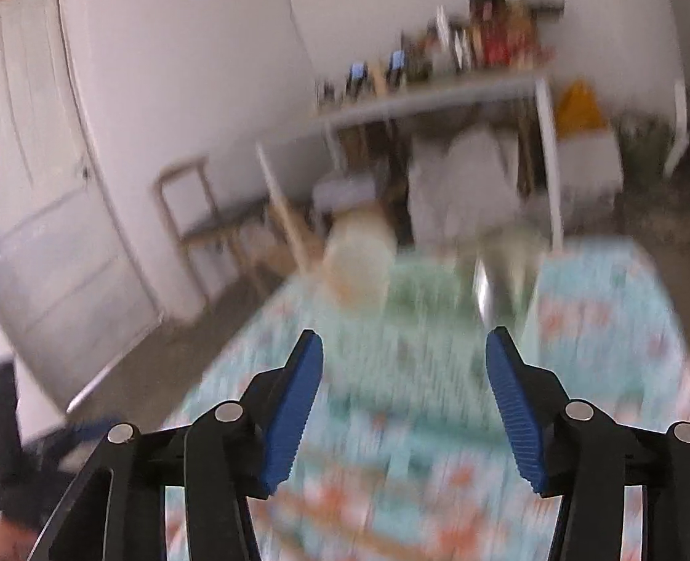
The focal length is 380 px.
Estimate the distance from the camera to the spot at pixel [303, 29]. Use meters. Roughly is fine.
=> About 2.3 m.
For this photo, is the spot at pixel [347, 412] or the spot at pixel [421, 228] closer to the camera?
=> The spot at pixel [347, 412].
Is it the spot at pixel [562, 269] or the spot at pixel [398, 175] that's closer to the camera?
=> The spot at pixel [562, 269].
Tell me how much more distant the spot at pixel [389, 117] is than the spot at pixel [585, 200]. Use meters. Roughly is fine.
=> About 1.0 m.
